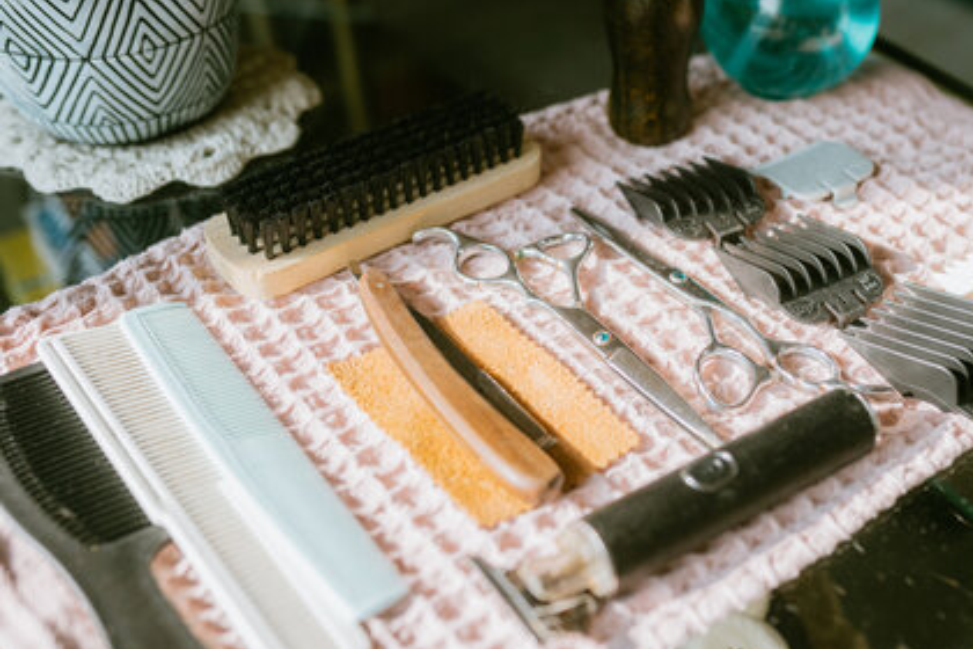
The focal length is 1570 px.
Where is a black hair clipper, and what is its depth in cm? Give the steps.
Pixel: (684, 513)
Opposite edges: (513, 606), (869, 411)
Size in the image = √((869 − 513)² + (606 − 411)²) = 406 px
Physical size ≈ 14.4 cm
Distance from the camera = focal length × physical size ÷ size in the image = 1570 × 14.4 ÷ 406 = 55.7 cm
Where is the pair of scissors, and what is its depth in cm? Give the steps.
Pixel: (719, 351)
Opposite edges: (573, 212), (876, 392)
Size in the image = √((876 − 573)² + (392 − 212)²) = 352 px
Physical size ≈ 14.6 cm
Distance from the camera = focal length × physical size ÷ size in the image = 1570 × 14.6 ÷ 352 = 65.1 cm
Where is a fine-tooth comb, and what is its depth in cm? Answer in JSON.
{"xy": [228, 490], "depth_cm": 57.7}
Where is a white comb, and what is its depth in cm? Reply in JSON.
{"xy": [202, 511], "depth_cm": 56.8}
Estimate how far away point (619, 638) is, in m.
0.54
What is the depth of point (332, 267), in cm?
68.3
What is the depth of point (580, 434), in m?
0.61
